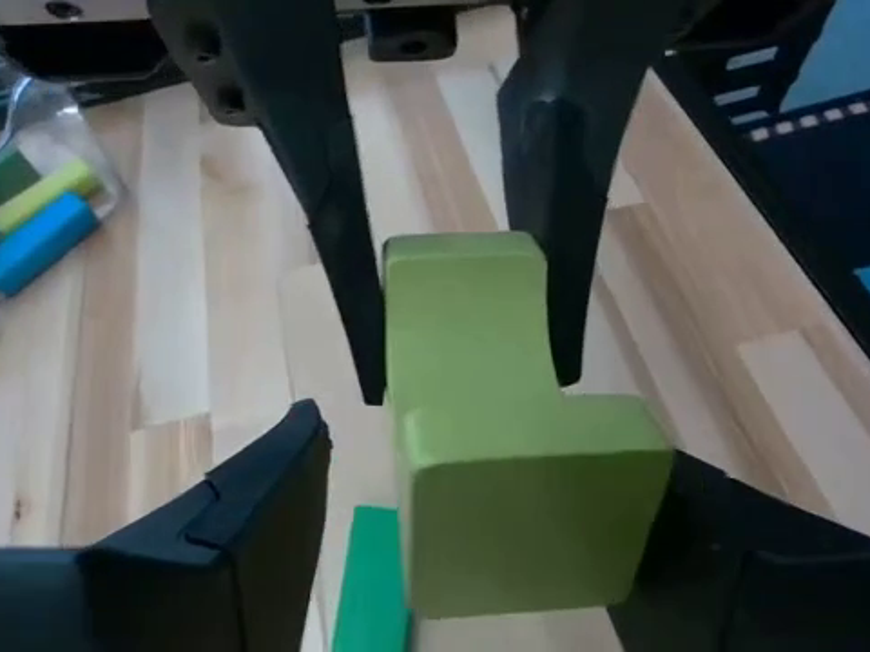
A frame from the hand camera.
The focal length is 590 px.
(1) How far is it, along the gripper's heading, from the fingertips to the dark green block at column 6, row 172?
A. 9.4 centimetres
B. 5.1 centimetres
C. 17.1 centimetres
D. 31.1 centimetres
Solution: D.
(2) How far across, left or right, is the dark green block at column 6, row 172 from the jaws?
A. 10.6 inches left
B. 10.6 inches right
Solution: A.
